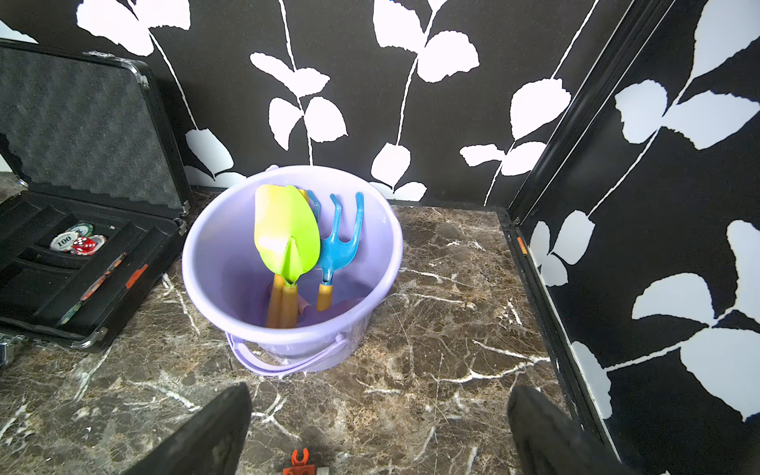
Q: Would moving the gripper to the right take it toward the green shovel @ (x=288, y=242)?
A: No
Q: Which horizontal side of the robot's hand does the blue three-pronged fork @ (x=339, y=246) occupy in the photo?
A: Left
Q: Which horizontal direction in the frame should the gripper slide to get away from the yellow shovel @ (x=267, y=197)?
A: Right
